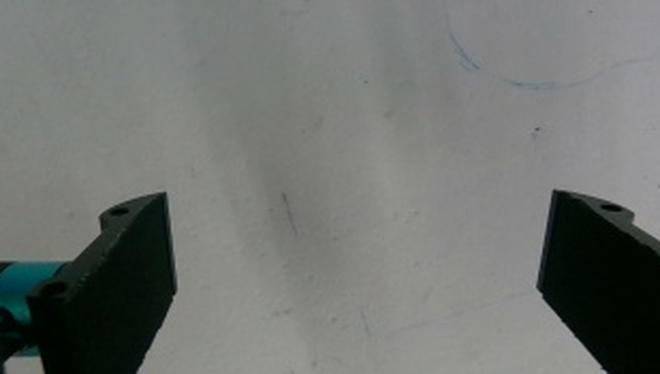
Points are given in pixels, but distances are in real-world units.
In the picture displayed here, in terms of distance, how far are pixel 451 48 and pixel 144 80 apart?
92mm

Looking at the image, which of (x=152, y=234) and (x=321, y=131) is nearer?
(x=152, y=234)

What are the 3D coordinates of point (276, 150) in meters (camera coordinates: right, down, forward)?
(-0.017, -0.011, 0.146)

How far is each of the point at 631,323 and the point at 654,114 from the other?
105 millimetres

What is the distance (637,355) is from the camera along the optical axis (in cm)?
7.7

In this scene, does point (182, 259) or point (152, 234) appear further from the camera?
point (182, 259)

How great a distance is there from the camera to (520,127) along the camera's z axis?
0.496ft

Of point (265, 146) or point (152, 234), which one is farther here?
point (265, 146)

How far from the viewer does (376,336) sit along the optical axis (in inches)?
6.72

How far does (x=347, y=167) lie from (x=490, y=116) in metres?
0.048

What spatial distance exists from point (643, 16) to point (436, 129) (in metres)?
0.070

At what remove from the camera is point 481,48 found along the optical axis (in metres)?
0.142

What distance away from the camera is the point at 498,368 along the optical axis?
7.10 inches

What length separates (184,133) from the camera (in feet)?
0.463

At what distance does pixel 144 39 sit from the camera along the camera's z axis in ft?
0.432

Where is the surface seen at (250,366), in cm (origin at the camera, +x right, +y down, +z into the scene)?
(-2.9, 6.7, 17.0)

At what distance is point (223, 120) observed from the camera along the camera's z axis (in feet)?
0.462

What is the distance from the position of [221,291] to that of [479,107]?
0.344 ft

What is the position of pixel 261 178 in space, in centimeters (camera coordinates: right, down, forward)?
(-2.2, -0.3, 14.8)

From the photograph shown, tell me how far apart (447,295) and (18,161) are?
15.0 cm

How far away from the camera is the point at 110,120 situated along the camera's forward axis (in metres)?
0.138
